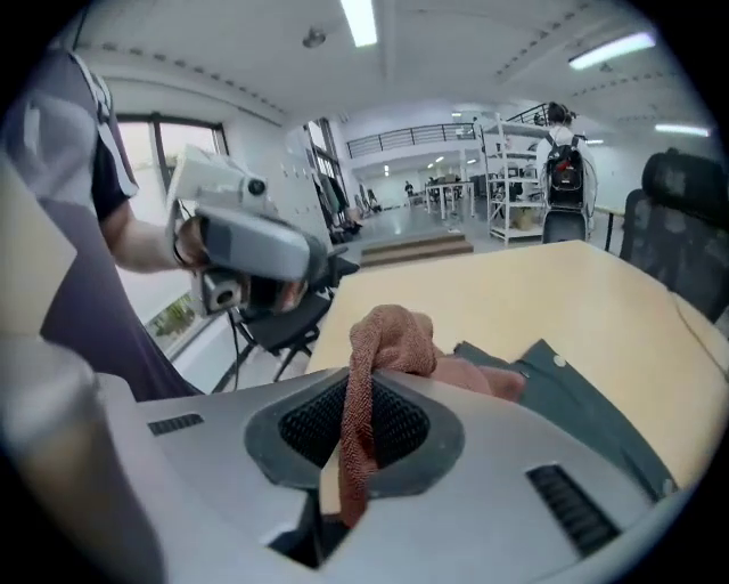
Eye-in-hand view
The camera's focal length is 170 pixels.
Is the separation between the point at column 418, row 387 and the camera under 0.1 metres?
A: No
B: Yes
B: Yes
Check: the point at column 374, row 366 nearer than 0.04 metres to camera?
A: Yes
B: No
B: No
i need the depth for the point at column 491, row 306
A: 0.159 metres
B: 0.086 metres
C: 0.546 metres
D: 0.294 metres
D: 0.294 metres
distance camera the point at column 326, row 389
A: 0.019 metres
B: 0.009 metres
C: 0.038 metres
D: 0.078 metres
D: 0.078 metres
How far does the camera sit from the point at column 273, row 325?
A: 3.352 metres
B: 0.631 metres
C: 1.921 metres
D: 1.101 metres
D: 1.101 metres
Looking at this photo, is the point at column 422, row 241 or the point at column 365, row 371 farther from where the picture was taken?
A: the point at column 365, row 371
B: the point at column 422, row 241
B: the point at column 422, row 241
